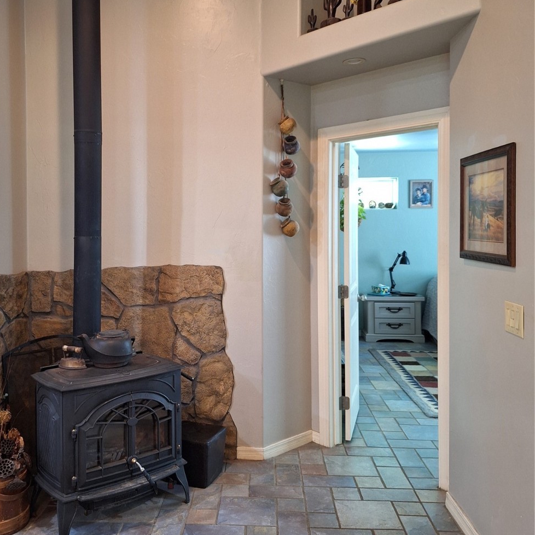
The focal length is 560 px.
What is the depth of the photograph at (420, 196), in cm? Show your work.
Edges: (420, 180), (420, 208)
True span ≈ 37.4 cm
Span in pixels = 208 − 180 = 28 px
Depth = focal length × true span ÷ span in pixels = 560 × 37.4 ÷ 28 = 748.0 cm
